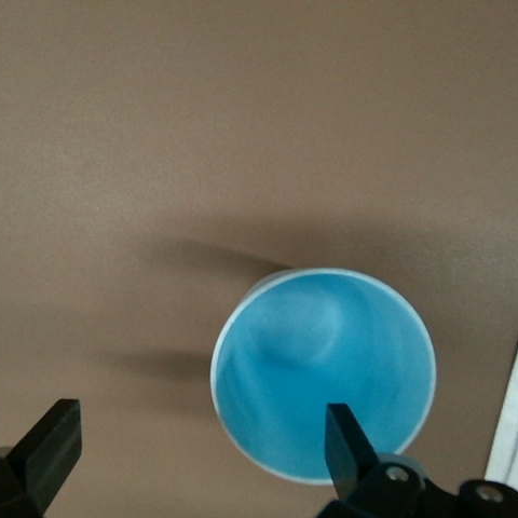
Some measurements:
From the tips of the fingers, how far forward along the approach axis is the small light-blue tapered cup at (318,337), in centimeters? 6.3 cm
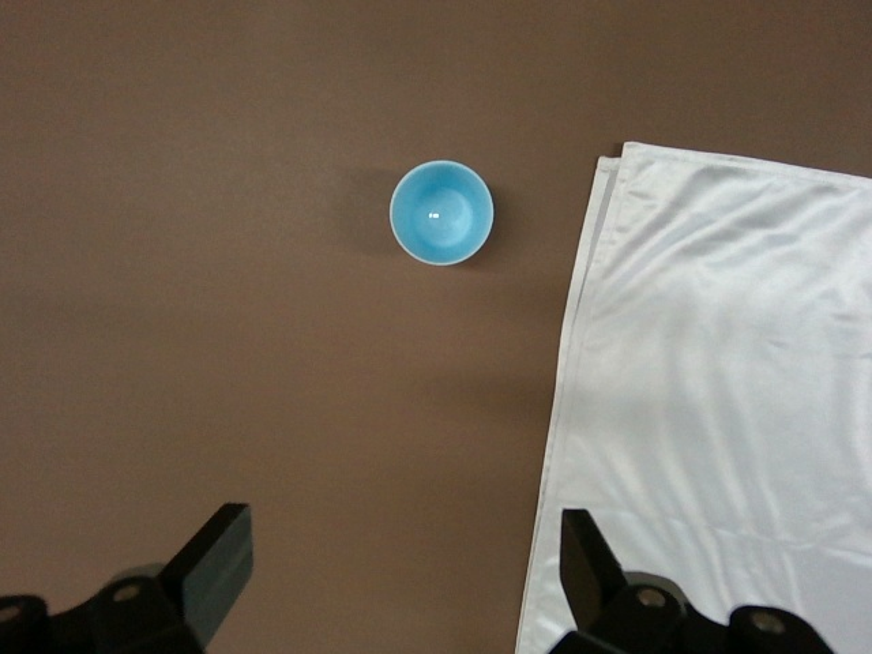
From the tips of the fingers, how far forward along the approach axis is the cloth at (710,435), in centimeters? 33.3 cm
